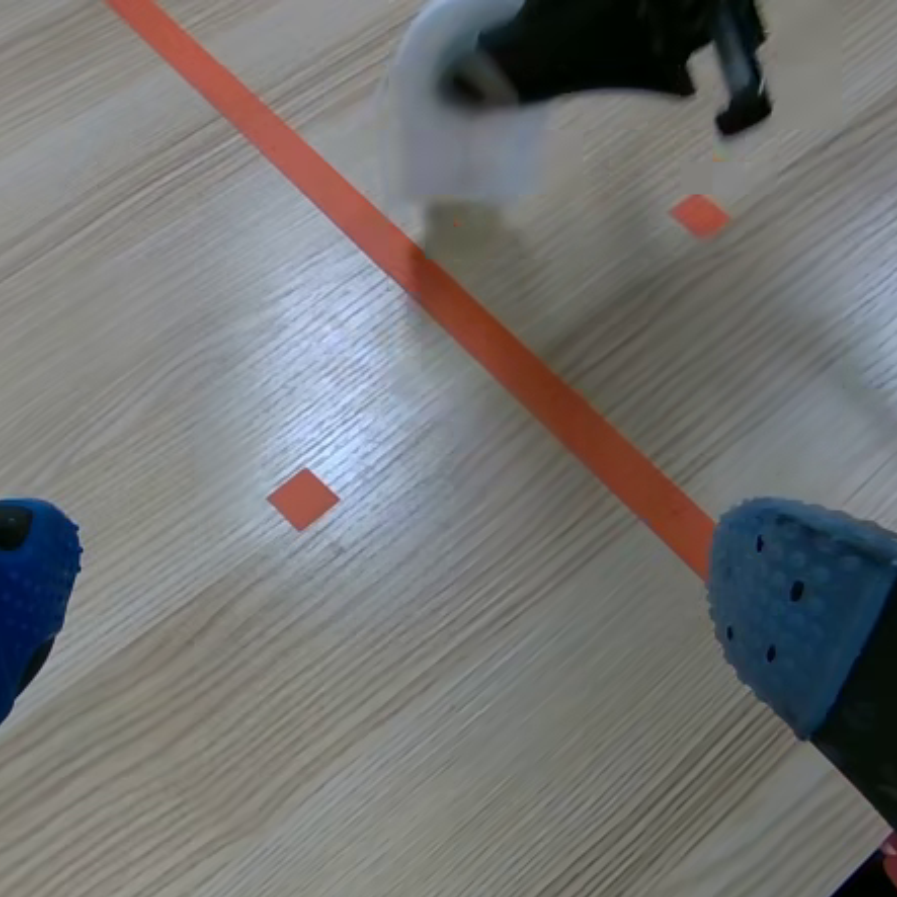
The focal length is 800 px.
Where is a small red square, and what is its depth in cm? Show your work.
Pixel: (304, 497)
Endpoints: (284, 515), (322, 482)
Size in the image = √((322 − 284)² + (515 − 482)²) = 50 px
Real size ≈ 2.0 cm
Depth = focal length × real size / size in the image = 800 × 2.0 / 50 = 32.0 cm
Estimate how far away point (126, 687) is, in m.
0.283
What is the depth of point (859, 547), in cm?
7.9
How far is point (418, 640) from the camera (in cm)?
28.2
